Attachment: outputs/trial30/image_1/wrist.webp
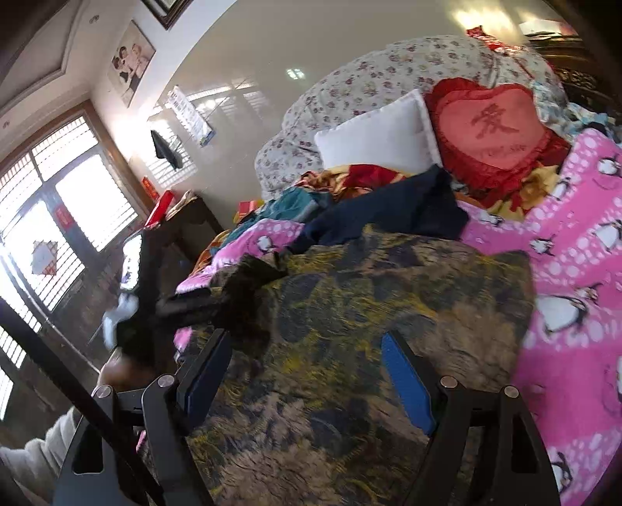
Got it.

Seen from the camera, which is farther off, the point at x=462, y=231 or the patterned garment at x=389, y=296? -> the point at x=462, y=231
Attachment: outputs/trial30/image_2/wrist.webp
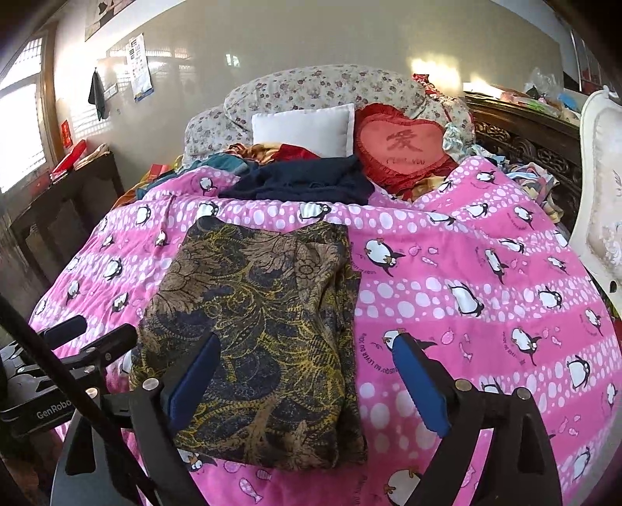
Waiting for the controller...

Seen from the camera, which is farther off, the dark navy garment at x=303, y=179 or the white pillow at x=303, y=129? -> the white pillow
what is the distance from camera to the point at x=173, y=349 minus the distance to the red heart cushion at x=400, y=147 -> about -516 mm
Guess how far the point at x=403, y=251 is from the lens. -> about 301 mm
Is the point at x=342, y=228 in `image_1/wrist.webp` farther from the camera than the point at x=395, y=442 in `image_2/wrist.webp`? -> yep
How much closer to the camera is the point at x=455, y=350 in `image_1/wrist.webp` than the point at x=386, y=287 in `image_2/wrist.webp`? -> 133 mm
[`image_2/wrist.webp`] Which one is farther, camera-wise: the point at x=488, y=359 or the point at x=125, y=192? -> the point at x=125, y=192
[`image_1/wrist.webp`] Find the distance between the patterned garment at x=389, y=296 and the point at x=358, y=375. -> about 74 mm
